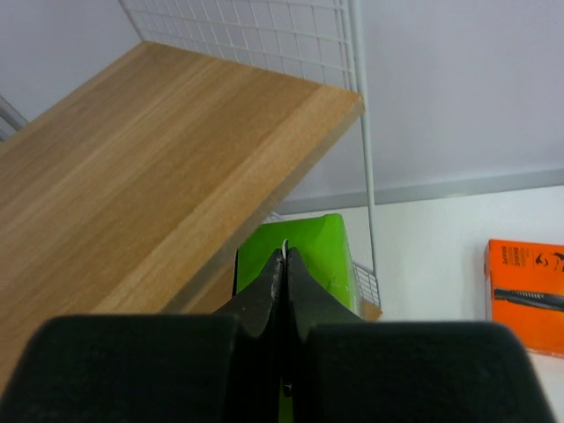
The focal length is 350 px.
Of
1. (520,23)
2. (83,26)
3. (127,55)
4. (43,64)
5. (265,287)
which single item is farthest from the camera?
(43,64)

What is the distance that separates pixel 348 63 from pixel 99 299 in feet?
0.446

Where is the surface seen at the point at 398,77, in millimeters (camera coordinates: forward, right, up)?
(325, 106, 129)

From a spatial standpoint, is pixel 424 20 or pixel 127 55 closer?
pixel 127 55

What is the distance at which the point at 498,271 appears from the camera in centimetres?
31.6

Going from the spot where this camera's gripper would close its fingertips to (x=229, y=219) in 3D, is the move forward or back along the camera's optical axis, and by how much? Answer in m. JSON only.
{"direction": "back", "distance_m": 0.020}

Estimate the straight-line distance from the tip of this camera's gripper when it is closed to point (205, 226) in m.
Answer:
0.037

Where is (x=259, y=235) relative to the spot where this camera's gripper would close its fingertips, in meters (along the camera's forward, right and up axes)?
(0.014, -0.011, 0.008)

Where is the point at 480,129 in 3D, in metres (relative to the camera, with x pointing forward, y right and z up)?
(0.369, 0.209, 0.091)

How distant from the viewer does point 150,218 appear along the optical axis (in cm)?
14.1

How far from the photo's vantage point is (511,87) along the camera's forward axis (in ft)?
1.074

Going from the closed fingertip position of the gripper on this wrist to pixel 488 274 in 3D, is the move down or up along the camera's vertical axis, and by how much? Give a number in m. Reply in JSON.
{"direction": "down", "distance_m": 0.040}

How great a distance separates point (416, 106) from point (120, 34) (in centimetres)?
29.7

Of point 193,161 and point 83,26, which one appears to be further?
point 83,26

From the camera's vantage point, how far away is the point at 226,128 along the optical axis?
0.164m

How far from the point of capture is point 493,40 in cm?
29.2

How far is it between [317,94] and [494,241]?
0.269 metres

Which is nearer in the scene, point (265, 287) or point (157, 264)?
point (265, 287)

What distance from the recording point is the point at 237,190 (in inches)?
5.40

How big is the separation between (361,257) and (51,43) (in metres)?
0.381

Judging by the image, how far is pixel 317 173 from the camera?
43.6 cm

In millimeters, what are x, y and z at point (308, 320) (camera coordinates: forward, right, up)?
(75, 5, -23)

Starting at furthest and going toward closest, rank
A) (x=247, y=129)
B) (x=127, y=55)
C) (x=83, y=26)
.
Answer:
(x=83, y=26) > (x=127, y=55) > (x=247, y=129)

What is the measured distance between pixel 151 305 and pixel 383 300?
28.0 centimetres

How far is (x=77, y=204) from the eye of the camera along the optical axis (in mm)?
159

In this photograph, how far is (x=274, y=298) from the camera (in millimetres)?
91

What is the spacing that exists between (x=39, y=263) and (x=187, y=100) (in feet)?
0.347
